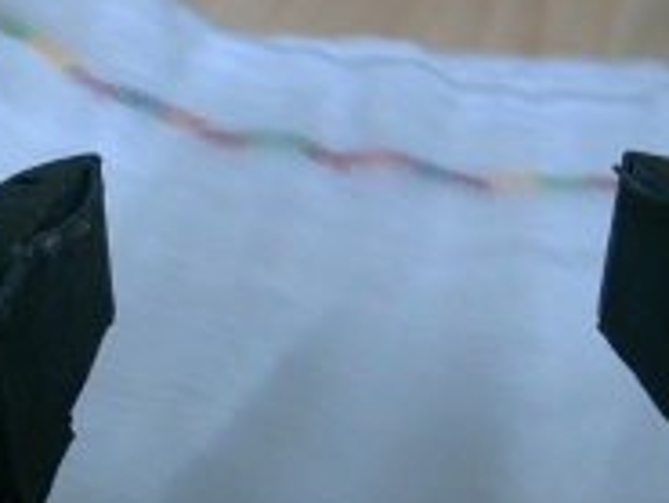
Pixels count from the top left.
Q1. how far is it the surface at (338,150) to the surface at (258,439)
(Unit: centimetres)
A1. 7.0 cm

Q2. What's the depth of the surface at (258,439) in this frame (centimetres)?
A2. 14.7 cm

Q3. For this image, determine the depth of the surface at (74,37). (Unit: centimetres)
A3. 19.9 cm

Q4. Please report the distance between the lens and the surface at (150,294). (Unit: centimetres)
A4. 16.4 cm

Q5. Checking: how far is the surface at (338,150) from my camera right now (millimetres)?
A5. 183 mm

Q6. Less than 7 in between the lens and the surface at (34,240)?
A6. Yes

